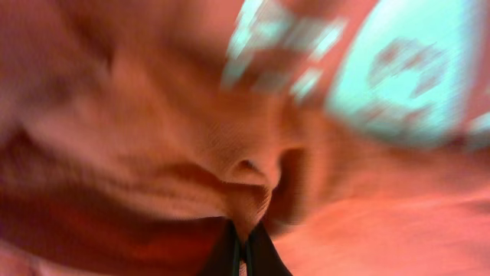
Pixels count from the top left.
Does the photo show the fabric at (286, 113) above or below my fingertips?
In the photo, the fabric at (286, 113) is above the fingertips.
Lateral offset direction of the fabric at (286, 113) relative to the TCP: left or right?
My answer: right.
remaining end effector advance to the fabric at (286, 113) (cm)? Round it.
Something like 3 centimeters.
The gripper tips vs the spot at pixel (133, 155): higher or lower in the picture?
In the picture, the gripper tips appear lower than the spot at pixel (133, 155).
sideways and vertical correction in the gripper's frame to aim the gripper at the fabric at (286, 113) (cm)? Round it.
Move the gripper 2 centimeters right and 3 centimeters up.
